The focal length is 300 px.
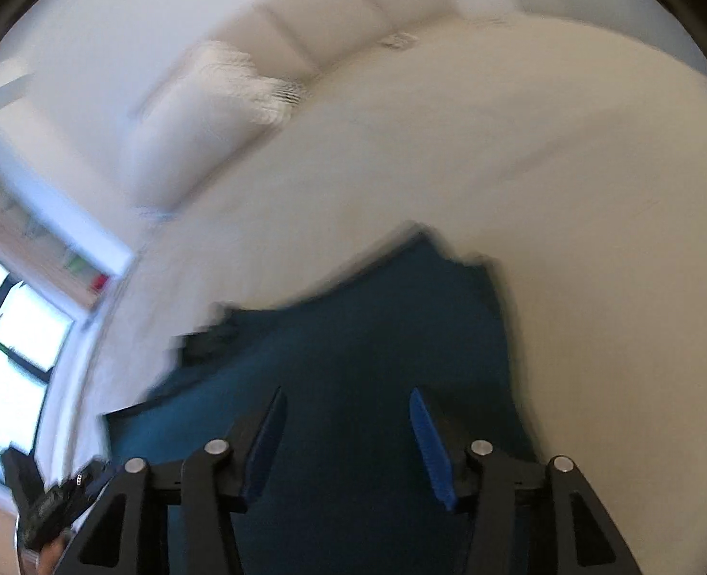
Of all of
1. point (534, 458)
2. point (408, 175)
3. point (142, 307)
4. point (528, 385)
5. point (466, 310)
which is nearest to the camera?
point (534, 458)

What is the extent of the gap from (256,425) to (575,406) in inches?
5.40

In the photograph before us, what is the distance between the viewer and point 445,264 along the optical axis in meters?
0.19

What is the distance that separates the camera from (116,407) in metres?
0.37

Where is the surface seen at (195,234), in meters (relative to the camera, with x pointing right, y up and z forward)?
(-0.362, 0.131, 0.610)

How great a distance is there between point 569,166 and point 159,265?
835 mm

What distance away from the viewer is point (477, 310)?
157mm

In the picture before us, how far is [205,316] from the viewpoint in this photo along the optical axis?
34.9 centimetres

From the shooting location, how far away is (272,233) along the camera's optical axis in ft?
1.23

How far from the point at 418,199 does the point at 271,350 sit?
18.0 centimetres

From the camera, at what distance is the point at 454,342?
15.2 centimetres

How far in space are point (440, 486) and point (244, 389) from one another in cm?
17.7

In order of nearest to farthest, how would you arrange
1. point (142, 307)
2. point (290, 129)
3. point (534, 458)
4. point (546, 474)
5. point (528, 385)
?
point (546, 474) → point (534, 458) → point (528, 385) → point (142, 307) → point (290, 129)

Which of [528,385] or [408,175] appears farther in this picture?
[408,175]

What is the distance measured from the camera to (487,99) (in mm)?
312

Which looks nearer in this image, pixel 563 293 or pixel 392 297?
pixel 563 293

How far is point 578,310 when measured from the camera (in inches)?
4.96

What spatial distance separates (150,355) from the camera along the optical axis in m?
0.39

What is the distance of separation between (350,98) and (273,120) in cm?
33.7

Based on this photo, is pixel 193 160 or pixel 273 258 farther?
pixel 193 160

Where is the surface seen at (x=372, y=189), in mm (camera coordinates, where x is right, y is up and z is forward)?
(21, 106, 307)

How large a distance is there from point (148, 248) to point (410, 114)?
1.00m

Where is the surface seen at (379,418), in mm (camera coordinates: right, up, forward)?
(14, -68, 144)
